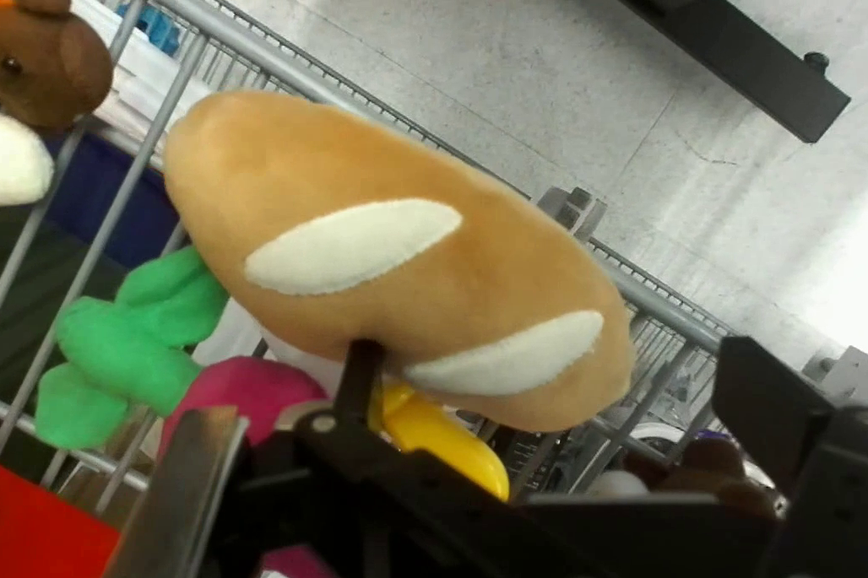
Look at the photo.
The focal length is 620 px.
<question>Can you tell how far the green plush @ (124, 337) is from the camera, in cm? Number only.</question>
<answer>18.3</answer>
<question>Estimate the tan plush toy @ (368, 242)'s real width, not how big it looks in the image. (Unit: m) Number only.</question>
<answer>0.049</answer>
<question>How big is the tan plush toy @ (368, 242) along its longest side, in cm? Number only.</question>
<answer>13.0</answer>
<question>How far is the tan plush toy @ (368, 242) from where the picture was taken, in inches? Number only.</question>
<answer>5.6</answer>
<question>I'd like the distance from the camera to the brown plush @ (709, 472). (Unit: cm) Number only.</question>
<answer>18.9</answer>
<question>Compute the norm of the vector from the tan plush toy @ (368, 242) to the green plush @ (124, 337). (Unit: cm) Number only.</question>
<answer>9.1</answer>
